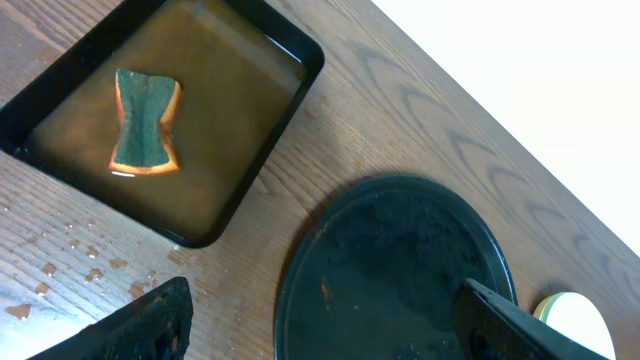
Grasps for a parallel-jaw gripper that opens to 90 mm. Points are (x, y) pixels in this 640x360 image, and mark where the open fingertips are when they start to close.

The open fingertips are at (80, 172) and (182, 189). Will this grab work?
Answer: No

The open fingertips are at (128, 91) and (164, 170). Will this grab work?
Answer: No

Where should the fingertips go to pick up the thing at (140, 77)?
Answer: [[106, 125], [184, 132]]

